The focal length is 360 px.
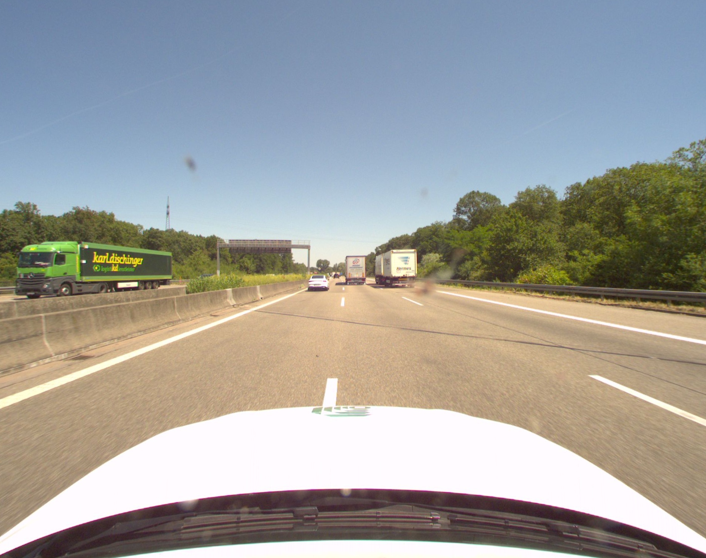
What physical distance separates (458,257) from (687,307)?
34881mm

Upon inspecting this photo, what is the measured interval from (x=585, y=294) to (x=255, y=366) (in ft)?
69.5

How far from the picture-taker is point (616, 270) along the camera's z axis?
18827 millimetres

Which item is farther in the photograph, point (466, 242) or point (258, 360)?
point (466, 242)

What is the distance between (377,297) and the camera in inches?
873

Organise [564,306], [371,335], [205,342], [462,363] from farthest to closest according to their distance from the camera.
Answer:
[564,306], [371,335], [205,342], [462,363]

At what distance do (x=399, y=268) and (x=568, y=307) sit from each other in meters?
20.5

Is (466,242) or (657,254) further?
(466,242)

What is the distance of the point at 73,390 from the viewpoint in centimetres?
465

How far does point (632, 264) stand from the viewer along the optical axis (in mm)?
18114

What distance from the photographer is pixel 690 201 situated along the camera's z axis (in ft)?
50.5

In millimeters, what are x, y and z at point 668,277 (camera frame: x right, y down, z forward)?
(13629, -66, 16371)

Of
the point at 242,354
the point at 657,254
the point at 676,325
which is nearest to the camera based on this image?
the point at 242,354

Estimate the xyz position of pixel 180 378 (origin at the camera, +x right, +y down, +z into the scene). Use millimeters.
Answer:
(-2545, 1438, 5200)

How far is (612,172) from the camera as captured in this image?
5417 cm

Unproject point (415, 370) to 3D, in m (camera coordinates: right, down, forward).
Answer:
(0.94, 1.38, 5.63)

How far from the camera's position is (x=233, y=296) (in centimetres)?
1717

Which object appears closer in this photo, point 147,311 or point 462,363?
point 462,363

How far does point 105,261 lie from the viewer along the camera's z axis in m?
27.7

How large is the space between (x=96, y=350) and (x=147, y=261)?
30.6 meters

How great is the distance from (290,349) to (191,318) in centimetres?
642

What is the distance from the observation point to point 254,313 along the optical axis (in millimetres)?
13911

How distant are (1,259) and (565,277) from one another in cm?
9563
